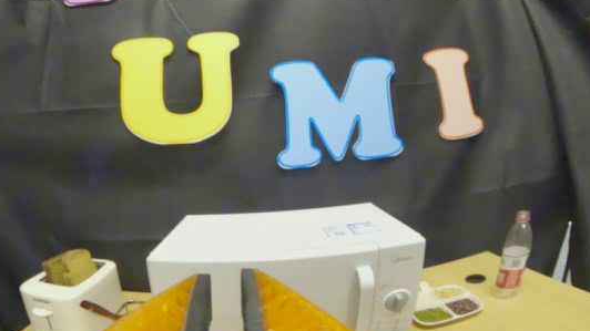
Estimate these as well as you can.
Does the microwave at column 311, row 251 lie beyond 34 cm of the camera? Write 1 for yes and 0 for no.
1
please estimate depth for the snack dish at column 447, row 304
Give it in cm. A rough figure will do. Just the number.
74
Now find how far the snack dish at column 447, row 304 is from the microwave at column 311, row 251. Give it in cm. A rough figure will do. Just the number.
46
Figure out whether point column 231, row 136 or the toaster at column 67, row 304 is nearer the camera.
toaster at column 67, row 304
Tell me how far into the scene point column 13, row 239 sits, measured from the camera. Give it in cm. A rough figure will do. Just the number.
78
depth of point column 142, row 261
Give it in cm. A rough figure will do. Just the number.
89
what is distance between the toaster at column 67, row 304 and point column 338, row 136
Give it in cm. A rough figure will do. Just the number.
83
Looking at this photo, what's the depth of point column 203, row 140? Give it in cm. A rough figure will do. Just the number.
93
